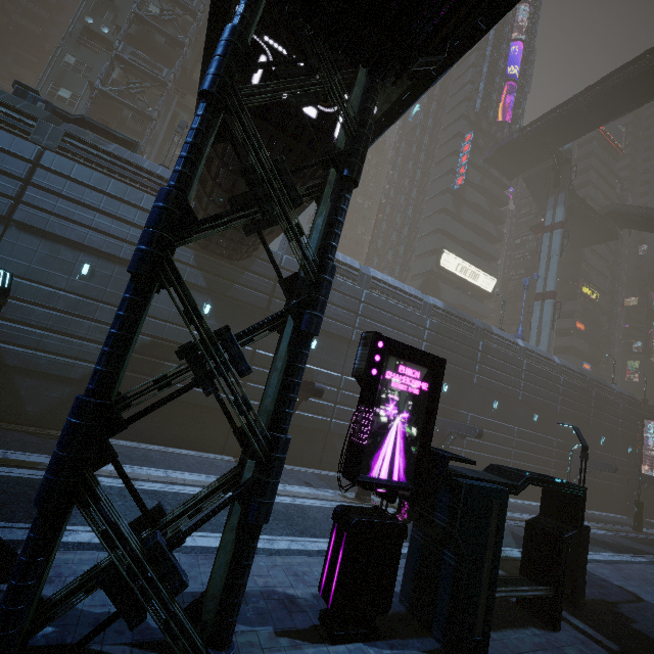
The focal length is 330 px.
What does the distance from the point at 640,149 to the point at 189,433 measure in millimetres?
110906

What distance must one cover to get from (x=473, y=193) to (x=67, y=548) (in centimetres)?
5205

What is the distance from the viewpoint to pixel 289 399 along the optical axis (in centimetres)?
530

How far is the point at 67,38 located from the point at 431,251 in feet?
136

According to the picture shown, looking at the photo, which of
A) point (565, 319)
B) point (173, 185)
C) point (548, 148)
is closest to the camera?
point (173, 185)

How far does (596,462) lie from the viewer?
29797 millimetres

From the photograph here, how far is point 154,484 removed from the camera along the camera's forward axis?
1144 cm

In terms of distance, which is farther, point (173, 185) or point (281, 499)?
point (281, 499)

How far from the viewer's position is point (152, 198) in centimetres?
1675

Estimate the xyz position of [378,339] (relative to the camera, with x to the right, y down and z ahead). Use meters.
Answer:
(1.14, 0.28, 7.25)

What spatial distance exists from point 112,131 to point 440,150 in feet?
142

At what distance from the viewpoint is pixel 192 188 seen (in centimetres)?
520

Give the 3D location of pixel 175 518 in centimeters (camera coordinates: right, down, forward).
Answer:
(-251, 317, 541)

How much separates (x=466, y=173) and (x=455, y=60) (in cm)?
4427

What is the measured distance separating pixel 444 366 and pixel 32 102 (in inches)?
941

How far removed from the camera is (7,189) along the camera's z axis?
1420 centimetres

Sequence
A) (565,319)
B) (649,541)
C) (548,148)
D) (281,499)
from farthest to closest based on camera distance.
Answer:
(565,319) > (548,148) > (649,541) > (281,499)

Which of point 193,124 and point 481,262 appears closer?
point 193,124

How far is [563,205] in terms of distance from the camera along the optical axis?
130 ft

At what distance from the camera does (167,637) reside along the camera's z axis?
4305mm

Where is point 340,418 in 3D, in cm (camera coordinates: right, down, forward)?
(88, 582, 2081)

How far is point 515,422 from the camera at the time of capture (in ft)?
94.6

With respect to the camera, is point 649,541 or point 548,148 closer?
point 649,541
